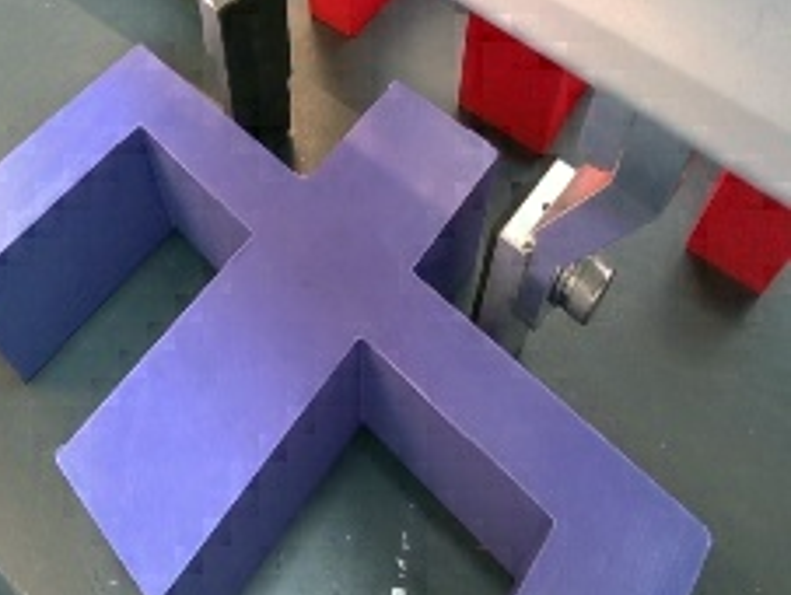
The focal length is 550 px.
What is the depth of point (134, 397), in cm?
10.4
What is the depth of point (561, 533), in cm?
9.0
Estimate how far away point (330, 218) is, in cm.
11.9
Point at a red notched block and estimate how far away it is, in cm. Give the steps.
Pixel: (505, 85)
Opposite edges: (463, 58), (561, 118)
Span in pixels = √((561 − 463)² + (118 − 58)²) = 115 px
Physical span ≈ 3.2 cm
Distance from the camera = focal length × physical span / span in pixels = 550 × 3.2 / 115 = 15.3 cm
